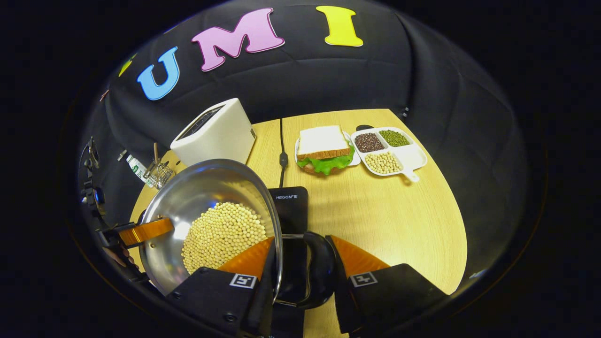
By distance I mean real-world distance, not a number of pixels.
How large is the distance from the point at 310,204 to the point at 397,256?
0.18m

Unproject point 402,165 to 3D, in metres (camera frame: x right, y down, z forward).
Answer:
(0.197, -0.015, 0.247)

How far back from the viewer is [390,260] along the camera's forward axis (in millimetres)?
156

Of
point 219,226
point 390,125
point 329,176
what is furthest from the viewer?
point 390,125

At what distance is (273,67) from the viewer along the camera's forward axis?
1.520ft

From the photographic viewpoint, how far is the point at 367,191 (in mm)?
251

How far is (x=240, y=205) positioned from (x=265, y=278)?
0.16m

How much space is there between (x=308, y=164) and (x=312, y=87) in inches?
18.50

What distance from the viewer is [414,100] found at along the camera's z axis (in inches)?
20.11

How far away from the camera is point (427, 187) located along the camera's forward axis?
0.22 m

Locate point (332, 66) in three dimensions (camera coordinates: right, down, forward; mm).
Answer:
(128, -498, 465)

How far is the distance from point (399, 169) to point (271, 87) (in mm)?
593

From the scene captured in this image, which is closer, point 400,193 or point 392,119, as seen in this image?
point 400,193

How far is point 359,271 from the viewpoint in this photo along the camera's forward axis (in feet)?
0.24

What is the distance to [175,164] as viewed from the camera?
49.9 cm

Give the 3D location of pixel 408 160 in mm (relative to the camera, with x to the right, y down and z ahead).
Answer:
(222, -29, 255)

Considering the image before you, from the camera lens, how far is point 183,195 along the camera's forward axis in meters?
0.20

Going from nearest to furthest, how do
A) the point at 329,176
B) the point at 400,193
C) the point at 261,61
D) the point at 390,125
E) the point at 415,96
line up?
the point at 400,193 → the point at 329,176 → the point at 390,125 → the point at 261,61 → the point at 415,96

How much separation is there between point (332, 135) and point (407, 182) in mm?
194

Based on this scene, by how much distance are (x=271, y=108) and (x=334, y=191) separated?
21.48 inches

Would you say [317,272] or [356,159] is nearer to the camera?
[317,272]

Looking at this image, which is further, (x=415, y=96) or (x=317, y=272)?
(x=415, y=96)

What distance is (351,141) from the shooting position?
341 millimetres
